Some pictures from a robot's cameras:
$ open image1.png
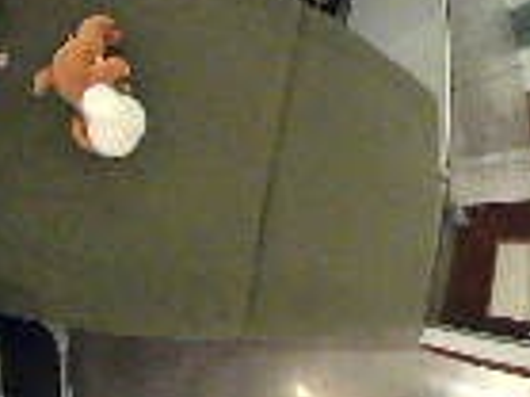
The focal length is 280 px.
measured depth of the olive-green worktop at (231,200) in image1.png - 48cm
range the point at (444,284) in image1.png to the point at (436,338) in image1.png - 37cm
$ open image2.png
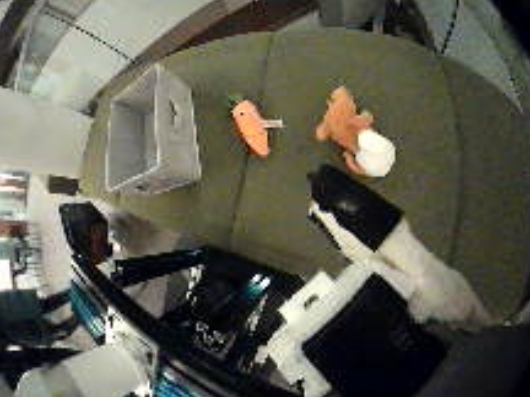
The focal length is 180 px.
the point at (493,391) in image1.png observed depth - 189cm
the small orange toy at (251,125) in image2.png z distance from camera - 43cm
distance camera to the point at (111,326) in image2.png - 21cm
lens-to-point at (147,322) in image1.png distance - 41cm
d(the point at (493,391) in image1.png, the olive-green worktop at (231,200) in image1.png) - 331cm
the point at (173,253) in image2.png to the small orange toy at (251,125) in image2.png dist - 40cm
